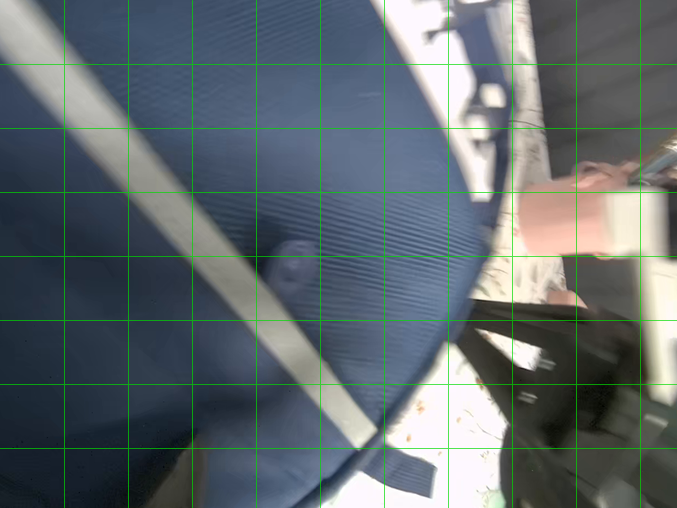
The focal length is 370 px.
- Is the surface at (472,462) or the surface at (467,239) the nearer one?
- The surface at (467,239) is the nearer one.
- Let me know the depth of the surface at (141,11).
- Somewhere near 8.2 centimeters.
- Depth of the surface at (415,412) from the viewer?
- About 32.0 centimeters from the camera.
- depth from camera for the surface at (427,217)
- I'd say 13.6 centimeters.
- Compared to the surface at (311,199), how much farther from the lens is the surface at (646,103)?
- The gap is 37.1 centimeters.
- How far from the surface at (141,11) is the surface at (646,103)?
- roughly 63.6 centimeters
